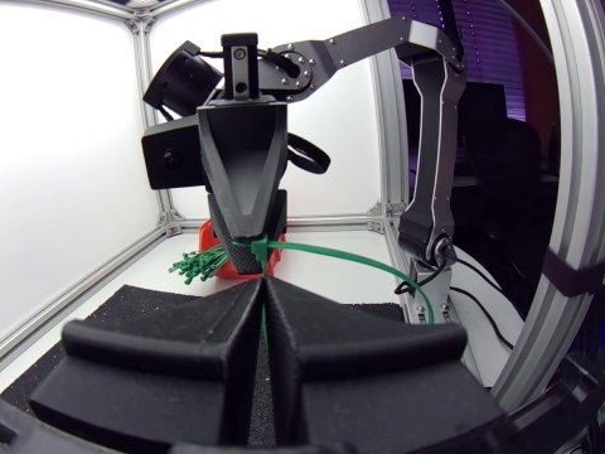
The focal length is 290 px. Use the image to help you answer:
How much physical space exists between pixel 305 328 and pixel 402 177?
0.747 meters

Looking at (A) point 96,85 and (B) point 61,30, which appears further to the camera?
(A) point 96,85

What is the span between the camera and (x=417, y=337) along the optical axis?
4.3 cm

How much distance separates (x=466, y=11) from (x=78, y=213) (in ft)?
9.906

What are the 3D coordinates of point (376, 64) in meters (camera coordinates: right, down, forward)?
(0.202, -0.406, 0.632)

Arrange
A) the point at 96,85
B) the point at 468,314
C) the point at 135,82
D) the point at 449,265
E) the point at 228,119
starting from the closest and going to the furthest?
the point at 228,119 → the point at 449,265 → the point at 468,314 → the point at 96,85 → the point at 135,82

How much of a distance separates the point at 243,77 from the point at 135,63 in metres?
0.878

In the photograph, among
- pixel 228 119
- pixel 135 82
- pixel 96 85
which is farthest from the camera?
pixel 135 82

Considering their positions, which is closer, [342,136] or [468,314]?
[468,314]

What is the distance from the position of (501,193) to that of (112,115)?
1557 mm

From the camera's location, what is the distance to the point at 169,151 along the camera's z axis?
0.576 ft

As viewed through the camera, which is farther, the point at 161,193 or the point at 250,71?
the point at 161,193

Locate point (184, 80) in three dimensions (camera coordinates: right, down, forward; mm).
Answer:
(-94, -121, 197)

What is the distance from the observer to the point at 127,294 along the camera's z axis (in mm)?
529

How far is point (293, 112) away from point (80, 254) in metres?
0.685

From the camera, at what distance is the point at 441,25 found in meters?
1.849

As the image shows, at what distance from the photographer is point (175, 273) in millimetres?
649

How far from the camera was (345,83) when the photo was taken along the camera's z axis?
695mm

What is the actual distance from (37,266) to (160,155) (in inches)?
21.93

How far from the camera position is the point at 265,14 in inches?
25.08

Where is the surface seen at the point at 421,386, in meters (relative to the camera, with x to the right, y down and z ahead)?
(0.020, 0.026, 0.039)

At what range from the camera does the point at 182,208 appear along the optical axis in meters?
0.911

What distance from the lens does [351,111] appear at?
2.376 feet
